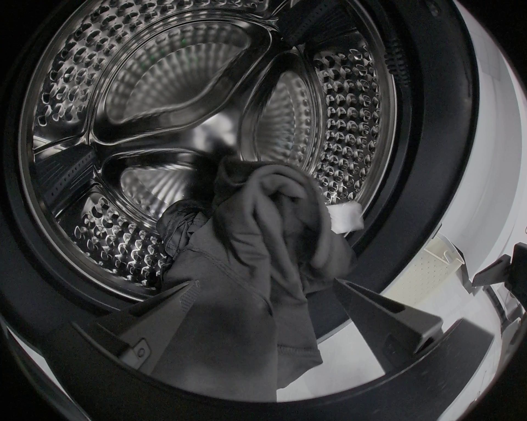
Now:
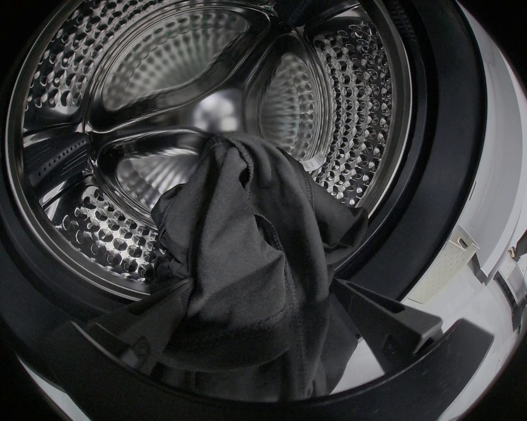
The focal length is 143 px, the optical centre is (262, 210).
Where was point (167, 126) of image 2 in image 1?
[168, 142]
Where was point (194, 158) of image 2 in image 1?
[195, 173]
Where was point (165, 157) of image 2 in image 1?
[168, 170]
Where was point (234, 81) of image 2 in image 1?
[234, 99]
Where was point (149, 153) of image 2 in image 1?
[150, 167]
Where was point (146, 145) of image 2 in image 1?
[148, 160]
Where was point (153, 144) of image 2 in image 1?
[155, 159]
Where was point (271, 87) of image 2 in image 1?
[268, 106]
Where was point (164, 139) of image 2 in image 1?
[166, 155]
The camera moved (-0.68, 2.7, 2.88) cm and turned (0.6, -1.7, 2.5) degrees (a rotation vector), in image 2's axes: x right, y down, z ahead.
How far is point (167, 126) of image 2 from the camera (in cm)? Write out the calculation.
Same point in image 1: (168, 142)
Lens distortion: too large to triangulate
Estimated depth: about 17.4 cm
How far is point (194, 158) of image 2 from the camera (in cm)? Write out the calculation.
Same point in image 1: (195, 173)
Lens distortion: too large to triangulate
Estimated depth: about 21.5 cm
